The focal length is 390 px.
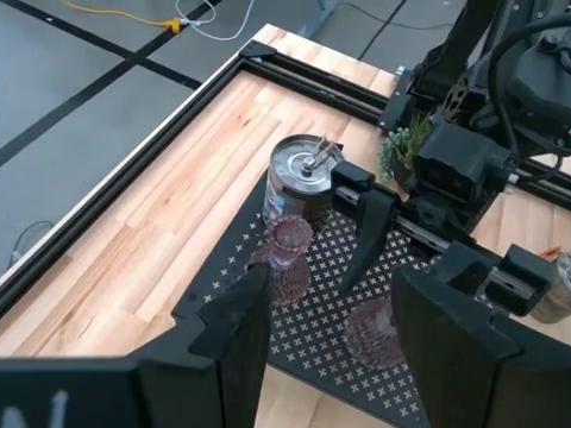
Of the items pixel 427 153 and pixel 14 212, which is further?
pixel 14 212

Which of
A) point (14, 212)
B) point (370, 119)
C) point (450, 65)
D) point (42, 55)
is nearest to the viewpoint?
point (450, 65)

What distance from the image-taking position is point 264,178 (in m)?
0.472

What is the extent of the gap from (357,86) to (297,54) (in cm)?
16.0

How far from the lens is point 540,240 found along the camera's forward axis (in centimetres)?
65.2

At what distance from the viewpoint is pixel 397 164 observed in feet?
2.102

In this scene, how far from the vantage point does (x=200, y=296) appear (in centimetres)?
37.8

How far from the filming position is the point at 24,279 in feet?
1.609

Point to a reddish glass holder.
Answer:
(374, 335)

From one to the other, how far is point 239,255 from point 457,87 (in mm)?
274

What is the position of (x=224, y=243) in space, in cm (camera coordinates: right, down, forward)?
(-6.5, 3.1, 41.4)

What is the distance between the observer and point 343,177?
0.321 metres

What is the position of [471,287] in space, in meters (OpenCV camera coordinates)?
(0.134, 0.052, 0.270)

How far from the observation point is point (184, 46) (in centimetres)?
226.5

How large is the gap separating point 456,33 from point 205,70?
1828 millimetres

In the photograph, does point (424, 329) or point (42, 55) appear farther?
point (42, 55)

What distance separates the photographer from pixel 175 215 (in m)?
0.585

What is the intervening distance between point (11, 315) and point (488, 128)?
55.8cm
